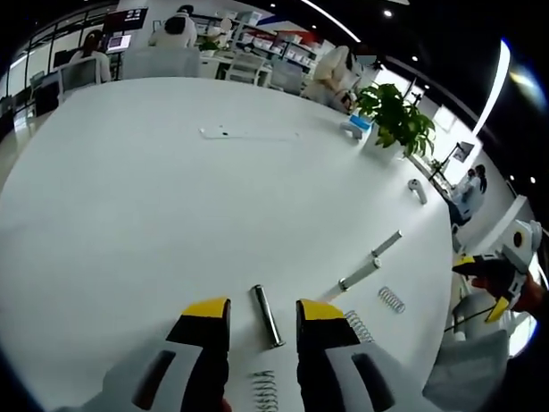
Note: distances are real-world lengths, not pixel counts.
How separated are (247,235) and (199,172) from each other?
11.5 cm

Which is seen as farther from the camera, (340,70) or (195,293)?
(340,70)

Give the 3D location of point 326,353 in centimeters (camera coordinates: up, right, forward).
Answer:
(-5.6, 2.1, 5.4)

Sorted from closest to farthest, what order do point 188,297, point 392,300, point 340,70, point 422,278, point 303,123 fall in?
point 188,297 → point 392,300 → point 422,278 → point 303,123 → point 340,70

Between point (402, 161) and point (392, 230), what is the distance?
1.094m

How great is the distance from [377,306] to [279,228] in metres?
0.170

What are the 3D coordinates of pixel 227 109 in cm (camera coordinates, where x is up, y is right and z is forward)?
(26.5, -12.6, 45.6)

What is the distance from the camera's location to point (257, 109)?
538 mm

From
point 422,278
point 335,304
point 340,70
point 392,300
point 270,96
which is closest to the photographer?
point 335,304

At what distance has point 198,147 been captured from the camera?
28.3cm

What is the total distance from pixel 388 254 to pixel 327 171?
21.6 centimetres

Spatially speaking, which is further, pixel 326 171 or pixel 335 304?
pixel 326 171

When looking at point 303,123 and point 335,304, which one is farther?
point 303,123

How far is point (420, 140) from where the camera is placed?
0.551 metres

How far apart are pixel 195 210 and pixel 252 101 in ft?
1.795

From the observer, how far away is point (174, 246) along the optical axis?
6.30 inches

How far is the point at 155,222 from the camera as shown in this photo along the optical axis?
0.168 m

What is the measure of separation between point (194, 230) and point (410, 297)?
1.124ft

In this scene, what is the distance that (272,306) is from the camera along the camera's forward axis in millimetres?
157

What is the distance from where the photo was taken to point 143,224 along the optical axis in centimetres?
15.9

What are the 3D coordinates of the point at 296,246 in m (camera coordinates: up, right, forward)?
(-0.047, 0.027, 0.219)

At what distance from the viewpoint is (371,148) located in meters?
0.679

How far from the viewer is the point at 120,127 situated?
0.822 ft
